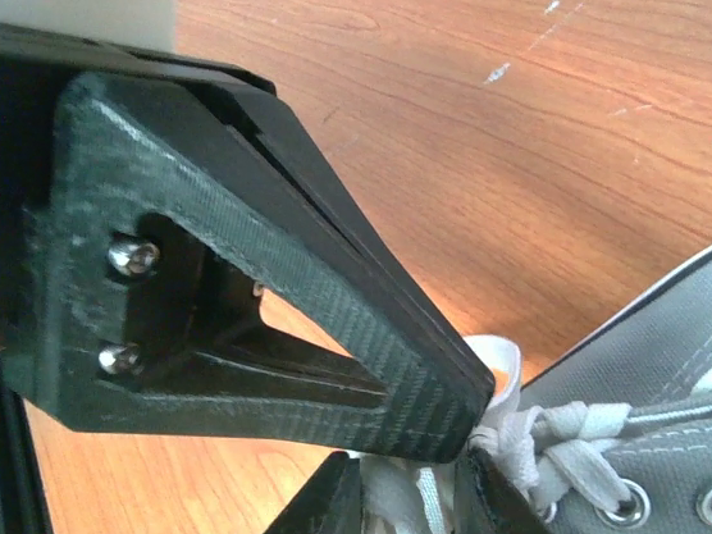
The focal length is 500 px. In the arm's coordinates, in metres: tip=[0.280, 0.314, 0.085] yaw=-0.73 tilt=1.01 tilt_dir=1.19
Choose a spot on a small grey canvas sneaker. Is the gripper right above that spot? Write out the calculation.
Small grey canvas sneaker: at (655, 447)
Where the gripper would land: (407, 476)
Error right in the picture ≈ 0.043 m
Error up in the picture ≈ 0.003 m
Picture right, in the arm's axes = (cos(yaw), sin(yaw)) = (cos(-0.73), sin(-0.73)) = (0.745, -0.667)
Picture up, in the arm's axes = (-sin(yaw), cos(yaw)) = (0.667, 0.745)
Move = error right × picture right + error up × picture up = 0.043 × (0.745, -0.667) + 0.003 × (0.667, 0.745) = (0.034, -0.026) m
Goal = tip + move = (0.280, 0.314) + (0.034, -0.026) = (0.314, 0.288) m
Distance to move = √(0.034² + (-0.026)²) = 0.043 m
Lined up (within 0.02 m)? 0.043 ≥ 0.02, so no
